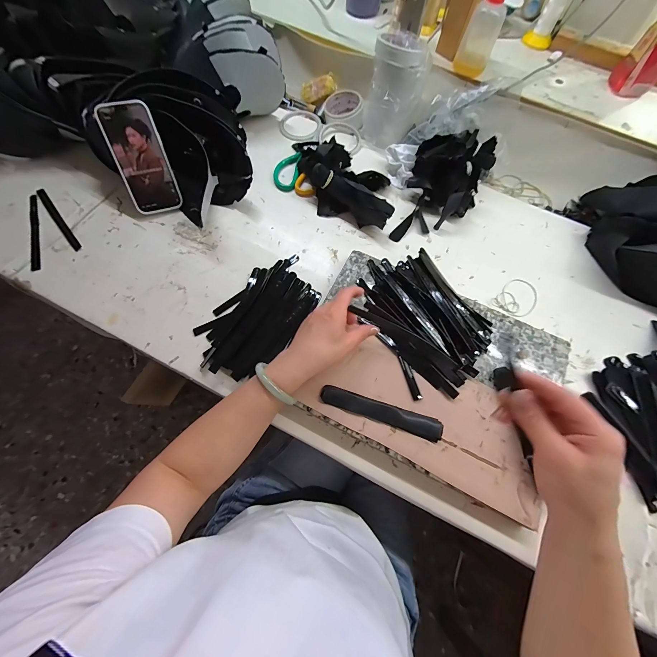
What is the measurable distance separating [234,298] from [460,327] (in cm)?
36.3

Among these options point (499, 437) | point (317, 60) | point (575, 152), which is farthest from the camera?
point (317, 60)

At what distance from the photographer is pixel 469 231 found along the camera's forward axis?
0.554 metres

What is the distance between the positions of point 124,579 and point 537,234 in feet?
2.472

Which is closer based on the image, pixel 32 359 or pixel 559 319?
pixel 559 319

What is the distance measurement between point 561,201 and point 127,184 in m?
0.867

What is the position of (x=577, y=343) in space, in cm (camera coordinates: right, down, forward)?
(41.8, 2.4, 48.0)

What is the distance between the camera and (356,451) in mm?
406

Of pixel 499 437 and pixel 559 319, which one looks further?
pixel 559 319

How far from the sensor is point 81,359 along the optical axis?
110.2 centimetres

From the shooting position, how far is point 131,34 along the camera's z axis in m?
0.549

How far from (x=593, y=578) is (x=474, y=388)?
0.217 metres

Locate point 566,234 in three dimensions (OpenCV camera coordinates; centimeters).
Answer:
(46.6, -18.4, 56.0)

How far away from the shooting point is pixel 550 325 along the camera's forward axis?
1.614 ft

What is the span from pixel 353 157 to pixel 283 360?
19.21 inches

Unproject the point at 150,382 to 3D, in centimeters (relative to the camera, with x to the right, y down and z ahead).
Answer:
(-52.2, 15.8, 83.9)

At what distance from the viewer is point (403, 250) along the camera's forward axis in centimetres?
53.4

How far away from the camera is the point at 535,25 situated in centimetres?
60.9

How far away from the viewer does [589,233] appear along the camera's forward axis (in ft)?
1.817

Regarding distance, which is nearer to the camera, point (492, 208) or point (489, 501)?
point (489, 501)

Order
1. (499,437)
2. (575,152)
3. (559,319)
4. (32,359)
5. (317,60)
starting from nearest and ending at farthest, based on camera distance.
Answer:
(499,437)
(559,319)
(575,152)
(317,60)
(32,359)

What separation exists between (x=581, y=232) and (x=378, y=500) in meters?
0.638

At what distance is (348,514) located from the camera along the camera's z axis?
16.88 inches
